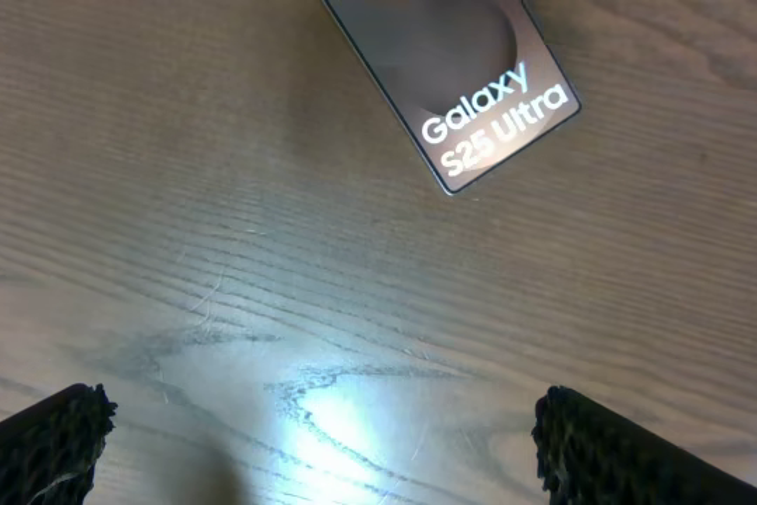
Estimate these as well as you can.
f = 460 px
> Let me know the depth of the phone at (461, 63). Answer in a sentence.
The phone at (461, 63) lies at roughly 22.1 centimeters from the camera.
> sideways and vertical correction to aim the gripper at the phone at (461, 63)? Answer in a sentence.
Aiming the tool tip at the phone at (461, 63) without moving forward requires 6.8 centimeters right and 5.8 centimeters up.
